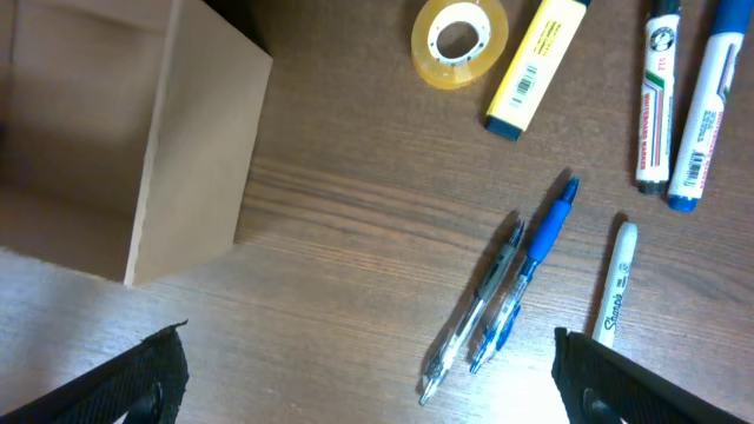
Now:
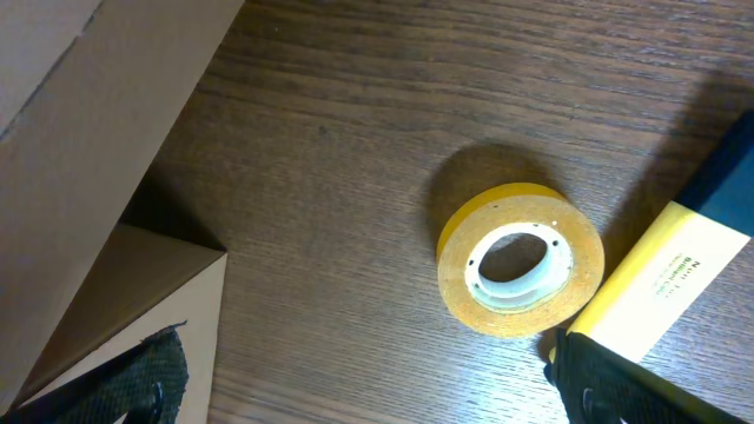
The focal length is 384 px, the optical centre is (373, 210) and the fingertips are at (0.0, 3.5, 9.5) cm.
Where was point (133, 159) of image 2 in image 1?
out of view
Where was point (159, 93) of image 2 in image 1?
out of view
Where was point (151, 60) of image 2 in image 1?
out of view
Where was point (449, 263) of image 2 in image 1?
[418, 45]
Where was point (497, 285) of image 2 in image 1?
[450, 60]
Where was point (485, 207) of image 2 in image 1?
out of view
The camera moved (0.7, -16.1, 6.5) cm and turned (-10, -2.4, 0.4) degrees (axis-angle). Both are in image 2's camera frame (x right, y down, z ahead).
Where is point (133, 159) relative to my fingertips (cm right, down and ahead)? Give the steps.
In image 1: out of view, so can't triangulate
Depth ≈ 9.5 cm
Right of the camera = (x - centre x) · depth / focal length = (133 - 373) · 9.5 / 384 = -5.9 cm
Down from the camera = (y - centre y) · depth / focal length = (159 - 210) · 9.5 / 384 = -1.3 cm
Offset = (right, down, depth) - fingertips = (-5.9, -1.3, 9.5) - (0.0, 3.5, 9.5) = (-5.9, -4.8, 0.0) cm
Would closing now pinch that exact spot? no
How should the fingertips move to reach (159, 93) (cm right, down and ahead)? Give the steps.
In image 1: out of view, so can't triangulate
Depth ≈ 9.7 cm
Right of the camera = (x - centre x) · depth / focal length = (159 - 373) · 9.7 / 384 = -5.4 cm
Down from the camera = (y - centre y) · depth / focal length = (93 - 210) · 9.7 / 384 = -3.0 cm
Offset = (right, down, depth) - fingertips = (-5.4, -3.0, 9.7) - (0.0, 3.5, 9.5) = (-5.4, -6.5, 0.2) cm
Would closing now pinch that exact spot? no
